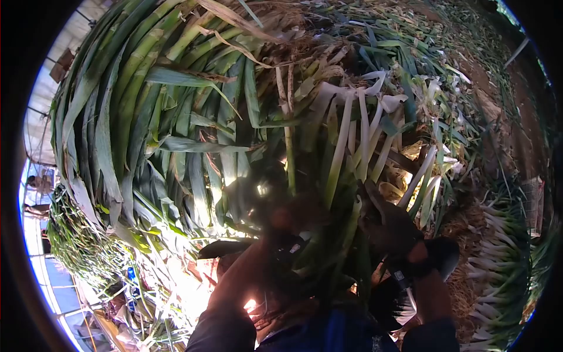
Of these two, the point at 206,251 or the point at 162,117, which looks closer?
the point at 162,117

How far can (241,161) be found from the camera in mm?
456

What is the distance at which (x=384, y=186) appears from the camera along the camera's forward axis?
2.269ft

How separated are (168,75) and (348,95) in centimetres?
48.8

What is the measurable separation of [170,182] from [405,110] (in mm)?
716

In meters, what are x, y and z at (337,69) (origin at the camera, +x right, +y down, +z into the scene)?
(0.151, -0.373, 0.517)

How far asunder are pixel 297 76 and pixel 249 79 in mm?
188

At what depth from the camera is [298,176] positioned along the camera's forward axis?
0.545m

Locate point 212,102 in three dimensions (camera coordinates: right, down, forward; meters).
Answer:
(-0.200, -0.190, 0.384)

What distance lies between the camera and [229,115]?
39.0cm

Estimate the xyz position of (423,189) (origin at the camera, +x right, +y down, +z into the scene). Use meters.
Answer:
(0.400, 0.032, 0.449)

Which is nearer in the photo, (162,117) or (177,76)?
(177,76)

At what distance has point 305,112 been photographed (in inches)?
21.83

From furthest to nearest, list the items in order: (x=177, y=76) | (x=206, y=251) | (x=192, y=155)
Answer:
1. (x=192, y=155)
2. (x=206, y=251)
3. (x=177, y=76)

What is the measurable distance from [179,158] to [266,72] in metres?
0.382

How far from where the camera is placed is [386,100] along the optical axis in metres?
0.456

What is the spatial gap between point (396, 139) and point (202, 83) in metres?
0.606

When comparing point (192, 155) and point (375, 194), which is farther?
point (192, 155)

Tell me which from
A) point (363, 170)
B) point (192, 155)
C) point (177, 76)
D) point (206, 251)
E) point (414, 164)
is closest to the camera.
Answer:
point (177, 76)

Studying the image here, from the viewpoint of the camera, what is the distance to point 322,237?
1.319 feet

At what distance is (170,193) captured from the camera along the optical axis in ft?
1.142

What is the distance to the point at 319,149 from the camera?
1.784 feet

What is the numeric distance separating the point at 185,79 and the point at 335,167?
1.281 feet
